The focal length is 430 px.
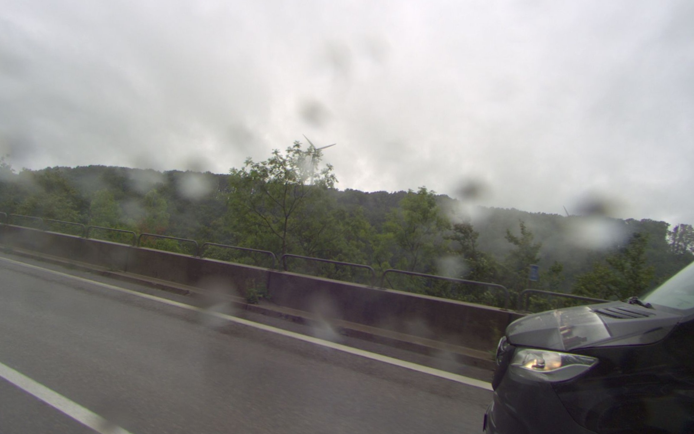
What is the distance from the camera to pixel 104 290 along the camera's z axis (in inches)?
354

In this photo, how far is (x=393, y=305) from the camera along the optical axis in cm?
796

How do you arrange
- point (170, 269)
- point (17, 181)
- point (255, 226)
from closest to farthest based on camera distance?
point (170, 269)
point (255, 226)
point (17, 181)

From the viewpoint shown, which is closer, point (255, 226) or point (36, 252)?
point (36, 252)

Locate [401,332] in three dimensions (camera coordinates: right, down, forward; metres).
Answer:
(1.00, 2.05, 7.83)

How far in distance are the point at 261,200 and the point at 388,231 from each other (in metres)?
5.72

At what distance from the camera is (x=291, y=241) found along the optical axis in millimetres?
19365

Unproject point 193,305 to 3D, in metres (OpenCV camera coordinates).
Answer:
(-3.06, 1.70, 8.35)

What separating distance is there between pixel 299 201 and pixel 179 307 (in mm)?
8496

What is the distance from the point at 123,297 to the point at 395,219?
12084 mm

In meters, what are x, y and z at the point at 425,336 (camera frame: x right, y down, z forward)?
(1.41, 2.06, 7.62)

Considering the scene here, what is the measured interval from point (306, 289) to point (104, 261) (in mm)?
7019

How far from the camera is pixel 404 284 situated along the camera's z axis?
56.4 feet

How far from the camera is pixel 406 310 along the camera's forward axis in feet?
25.8

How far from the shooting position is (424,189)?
17354 millimetres

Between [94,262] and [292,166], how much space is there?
757 cm

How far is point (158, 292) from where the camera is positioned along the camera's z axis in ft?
31.4

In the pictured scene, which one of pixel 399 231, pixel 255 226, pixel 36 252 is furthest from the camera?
pixel 255 226

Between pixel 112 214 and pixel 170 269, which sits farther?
pixel 112 214

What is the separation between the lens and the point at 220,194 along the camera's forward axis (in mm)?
16549

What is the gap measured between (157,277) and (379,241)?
9.97m

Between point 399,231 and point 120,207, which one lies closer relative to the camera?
point 399,231

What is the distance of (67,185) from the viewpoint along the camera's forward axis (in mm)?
29991
